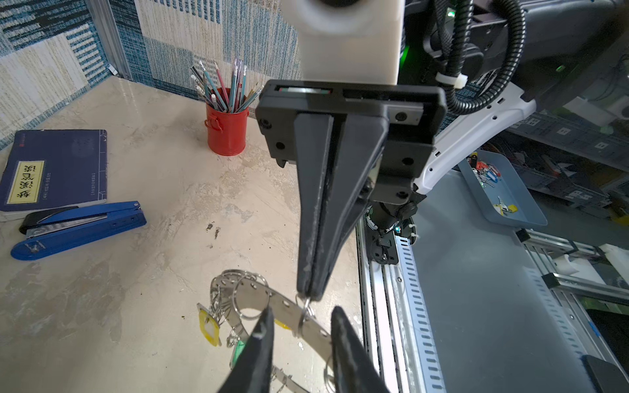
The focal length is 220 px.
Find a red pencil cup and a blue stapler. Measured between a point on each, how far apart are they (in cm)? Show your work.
Red pencil cup: pixel (226, 126), depth ≈ 48.6 cm
Blue stapler: pixel (62, 228), depth ≈ 33.4 cm
Gap in the image plane ≈ 27.1 cm
Depth gap = 48.6 - 33.4 = 15.2 cm
Total distance = √(gap in the image plane² + depth gap²) = √(27.1² + 15.2²) = 31.1 cm
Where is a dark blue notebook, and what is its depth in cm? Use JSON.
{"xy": [55, 171], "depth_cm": 39.8}
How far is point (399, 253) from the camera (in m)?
0.505
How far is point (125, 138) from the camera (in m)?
0.499
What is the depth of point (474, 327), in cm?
44.6
